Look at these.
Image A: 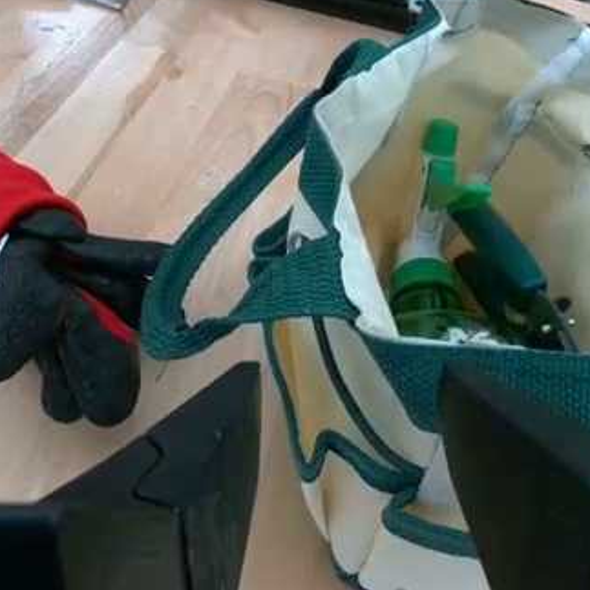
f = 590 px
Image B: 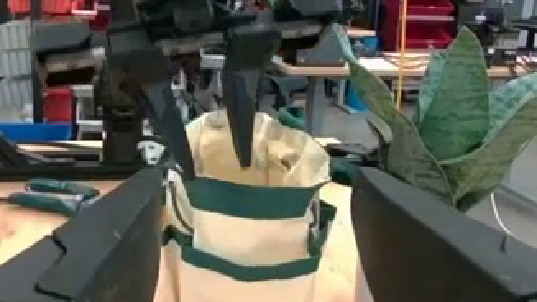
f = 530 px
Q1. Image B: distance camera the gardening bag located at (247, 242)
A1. 0.319 m

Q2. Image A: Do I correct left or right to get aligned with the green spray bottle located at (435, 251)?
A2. right

